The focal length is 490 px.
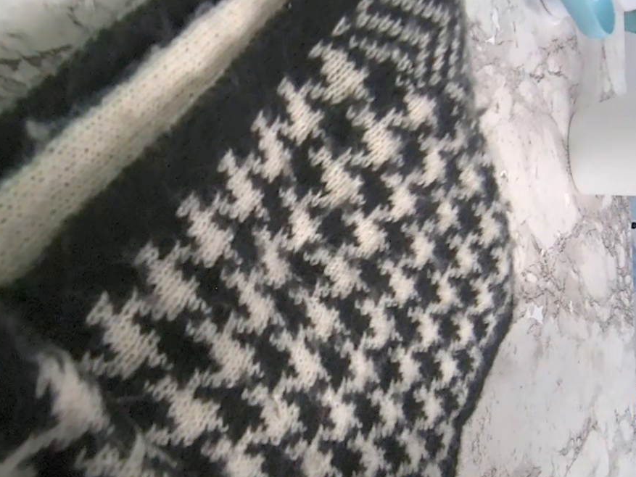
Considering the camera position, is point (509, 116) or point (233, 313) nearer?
point (233, 313)

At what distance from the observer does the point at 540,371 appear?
39.0 centimetres

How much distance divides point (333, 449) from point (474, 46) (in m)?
0.26

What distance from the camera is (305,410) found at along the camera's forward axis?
143 mm

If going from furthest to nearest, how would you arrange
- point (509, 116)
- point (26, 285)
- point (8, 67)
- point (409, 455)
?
point (509, 116) → point (409, 455) → point (8, 67) → point (26, 285)

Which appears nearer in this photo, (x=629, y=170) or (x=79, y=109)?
(x=79, y=109)

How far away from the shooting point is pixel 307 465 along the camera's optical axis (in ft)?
0.47

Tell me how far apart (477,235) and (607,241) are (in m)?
0.39

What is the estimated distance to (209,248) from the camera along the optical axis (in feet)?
0.38

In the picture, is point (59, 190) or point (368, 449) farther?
point (368, 449)

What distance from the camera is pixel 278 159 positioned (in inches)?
5.34

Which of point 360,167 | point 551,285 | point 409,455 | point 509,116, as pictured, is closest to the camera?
point 360,167

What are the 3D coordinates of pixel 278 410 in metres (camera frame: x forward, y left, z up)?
(0.135, 0.012, -0.045)

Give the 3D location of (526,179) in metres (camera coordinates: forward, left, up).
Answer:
(0.381, -0.136, 0.037)

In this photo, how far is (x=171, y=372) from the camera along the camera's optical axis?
108 millimetres

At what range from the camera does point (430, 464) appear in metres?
0.20

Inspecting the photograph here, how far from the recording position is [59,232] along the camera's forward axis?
0.302 feet

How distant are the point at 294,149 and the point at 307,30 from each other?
32 mm

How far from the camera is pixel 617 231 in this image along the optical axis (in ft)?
1.90

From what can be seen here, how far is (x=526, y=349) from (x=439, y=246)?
204 millimetres

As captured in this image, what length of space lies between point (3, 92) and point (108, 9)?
0.131 feet

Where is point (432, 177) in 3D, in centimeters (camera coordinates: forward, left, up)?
(19.4, -3.9, 2.0)

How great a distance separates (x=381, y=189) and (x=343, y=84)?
0.119ft
